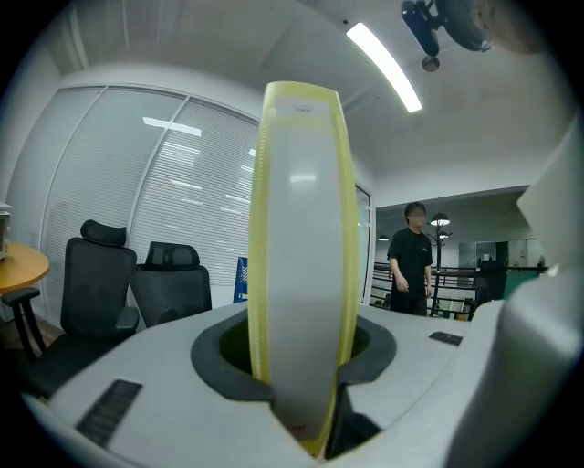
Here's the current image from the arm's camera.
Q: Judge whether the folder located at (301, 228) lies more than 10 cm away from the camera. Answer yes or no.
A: No.
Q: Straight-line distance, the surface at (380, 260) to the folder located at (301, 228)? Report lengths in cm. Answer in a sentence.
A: The distance of the surface at (380, 260) from the folder located at (301, 228) is about 528.6 cm.
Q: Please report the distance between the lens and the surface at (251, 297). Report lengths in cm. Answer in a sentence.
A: The surface at (251, 297) is at a depth of 6.4 cm.
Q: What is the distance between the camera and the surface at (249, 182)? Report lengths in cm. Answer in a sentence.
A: From the viewpoint of this photo, the surface at (249, 182) is 115.1 cm away.
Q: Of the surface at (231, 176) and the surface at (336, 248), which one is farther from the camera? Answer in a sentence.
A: Comparing the surface at (336, 248) with the surface at (231, 176), the object at greater depth is the surface at (231, 176).
